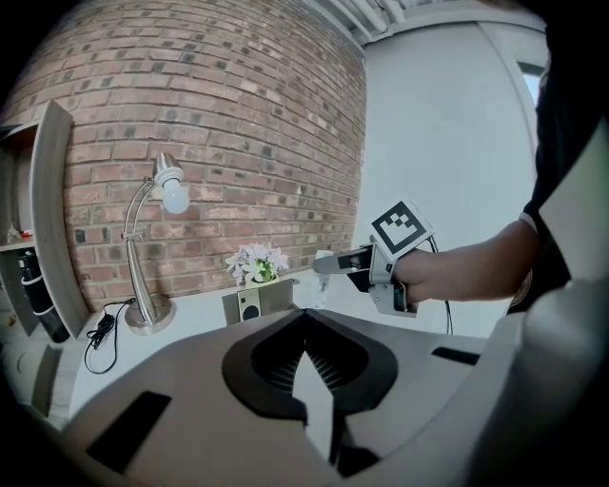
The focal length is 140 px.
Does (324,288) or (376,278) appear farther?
(324,288)

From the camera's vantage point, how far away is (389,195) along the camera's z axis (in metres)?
0.818

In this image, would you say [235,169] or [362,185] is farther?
[362,185]

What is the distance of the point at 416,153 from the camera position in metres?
0.665

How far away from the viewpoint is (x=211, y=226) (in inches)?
16.76

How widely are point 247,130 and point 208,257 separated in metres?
0.460

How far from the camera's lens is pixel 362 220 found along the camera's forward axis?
0.961 metres

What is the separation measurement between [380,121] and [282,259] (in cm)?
112.8

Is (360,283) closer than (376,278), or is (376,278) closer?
(376,278)

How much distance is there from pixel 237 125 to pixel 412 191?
0.952 m

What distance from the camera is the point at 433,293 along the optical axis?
0.507ft

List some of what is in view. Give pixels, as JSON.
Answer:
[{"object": "white wall", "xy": [447, 144]}]

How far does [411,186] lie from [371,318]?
0.786 m

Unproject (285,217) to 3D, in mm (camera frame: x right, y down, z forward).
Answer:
(-73, -103, 608)

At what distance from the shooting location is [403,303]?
179mm

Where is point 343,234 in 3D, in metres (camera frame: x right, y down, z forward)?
(0.272, -0.045, 0.932)

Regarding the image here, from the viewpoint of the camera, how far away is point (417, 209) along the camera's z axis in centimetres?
15.3

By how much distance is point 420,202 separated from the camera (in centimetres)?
70.1
